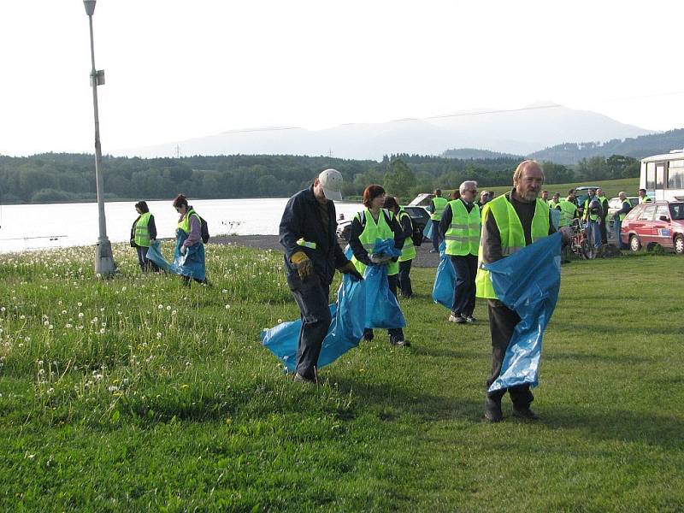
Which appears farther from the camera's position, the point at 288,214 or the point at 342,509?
the point at 288,214

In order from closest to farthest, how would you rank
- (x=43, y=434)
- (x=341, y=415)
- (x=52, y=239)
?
1. (x=43, y=434)
2. (x=341, y=415)
3. (x=52, y=239)

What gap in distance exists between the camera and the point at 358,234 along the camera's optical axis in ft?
33.6

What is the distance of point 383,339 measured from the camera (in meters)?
10.5

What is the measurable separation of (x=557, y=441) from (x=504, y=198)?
2.01m

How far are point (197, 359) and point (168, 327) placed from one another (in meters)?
1.25

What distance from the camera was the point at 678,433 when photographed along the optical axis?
607cm

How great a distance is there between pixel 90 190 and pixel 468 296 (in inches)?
2830

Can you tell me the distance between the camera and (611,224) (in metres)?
30.9

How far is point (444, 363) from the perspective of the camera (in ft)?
29.5

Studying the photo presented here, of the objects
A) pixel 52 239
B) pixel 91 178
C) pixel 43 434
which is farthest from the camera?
pixel 91 178

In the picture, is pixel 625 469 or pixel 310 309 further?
pixel 310 309

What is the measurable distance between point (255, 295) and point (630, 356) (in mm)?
6679

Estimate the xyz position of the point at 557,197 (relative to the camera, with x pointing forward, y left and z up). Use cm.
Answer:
(2619, -712, 197)

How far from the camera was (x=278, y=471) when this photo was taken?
514 centimetres

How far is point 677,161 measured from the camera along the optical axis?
3331cm

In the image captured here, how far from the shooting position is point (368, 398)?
7.29 m

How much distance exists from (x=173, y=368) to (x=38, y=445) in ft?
7.22

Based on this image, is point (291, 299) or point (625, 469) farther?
point (291, 299)

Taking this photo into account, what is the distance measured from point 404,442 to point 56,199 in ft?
249

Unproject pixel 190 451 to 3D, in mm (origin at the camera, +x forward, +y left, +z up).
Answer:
(5469, 1050, -1346)

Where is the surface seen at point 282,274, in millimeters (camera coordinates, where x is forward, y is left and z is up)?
(16516, 1242, -366)

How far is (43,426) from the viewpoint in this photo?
19.1ft
